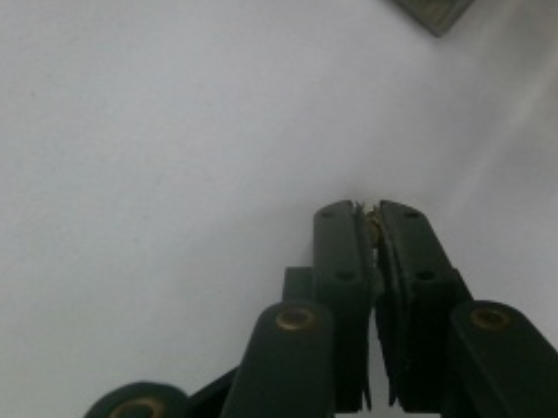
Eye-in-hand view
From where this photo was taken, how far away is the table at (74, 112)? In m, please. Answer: 0.111 metres
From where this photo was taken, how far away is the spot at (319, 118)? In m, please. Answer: 0.112 metres
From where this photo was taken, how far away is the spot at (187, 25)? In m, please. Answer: 0.112 metres
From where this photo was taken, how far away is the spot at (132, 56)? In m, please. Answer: 0.111 metres
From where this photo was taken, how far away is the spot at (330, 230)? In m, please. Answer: 0.085 metres
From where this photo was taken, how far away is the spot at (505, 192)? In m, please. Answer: 0.113 metres
